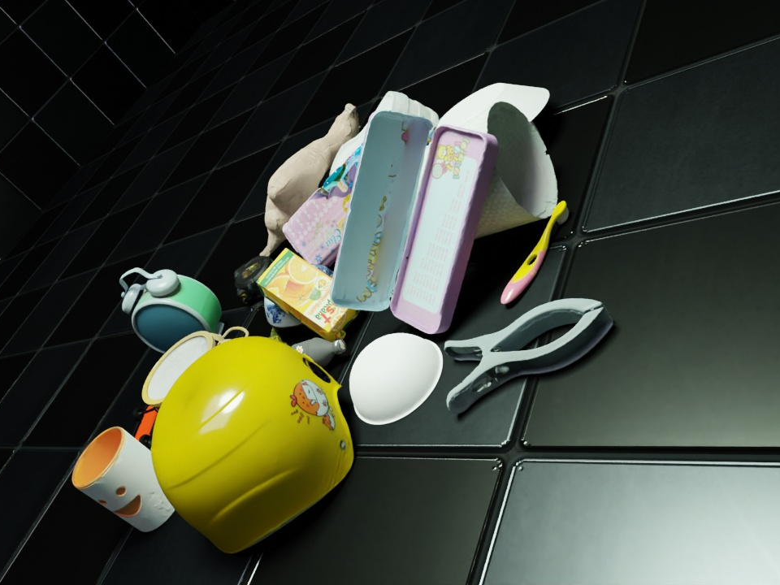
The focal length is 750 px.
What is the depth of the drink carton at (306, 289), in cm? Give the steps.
Endpoints: (260, 275), (345, 334)
Real span ≈ 12.6 cm
Apparent span = sqrt((345 - 260)^2 + (334 - 275)^2) = 103 px
Depth = focal length * real span / apparent span = 750 * 12.6 / 103 = 91.7 cm
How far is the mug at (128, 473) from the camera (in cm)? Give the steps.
Endpoints: (85, 447), (172, 514)
Real span ≈ 13.0 cm
Apparent span = sqrt((172 - 85)^2 + (514 - 447)^2) = 110 px
Depth = focal length * real span / apparent span = 750 * 13.0 / 110 = 88.6 cm
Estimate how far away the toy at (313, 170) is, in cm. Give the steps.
Endpoints: (357, 111), (260, 254)
Real span ≈ 28.0 cm
Apparent span = sqrt((357 - 260)^2 + (254 - 111)^2) = 173 px
Depth = focal length * real span / apparent span = 750 * 28.0 / 173 = 121.4 cm
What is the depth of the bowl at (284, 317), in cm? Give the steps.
Endpoints: (265, 317), (332, 273)
Real span ≈ 10.5 cm
Apparent span = sqrt((332 - 265)^2 + (317 - 273)^2) = 80 px
Depth = focal length * real span / apparent span = 750 * 10.5 / 80 = 98.4 cm
